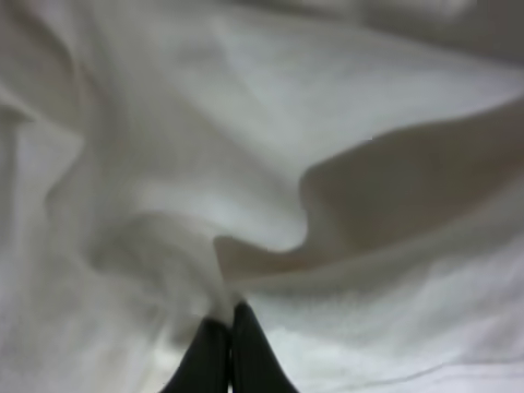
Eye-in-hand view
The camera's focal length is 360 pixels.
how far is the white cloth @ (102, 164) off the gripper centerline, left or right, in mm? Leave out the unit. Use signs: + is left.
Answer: 35
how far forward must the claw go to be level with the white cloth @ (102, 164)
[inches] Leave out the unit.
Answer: 0.7
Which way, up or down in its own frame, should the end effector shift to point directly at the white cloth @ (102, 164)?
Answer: up
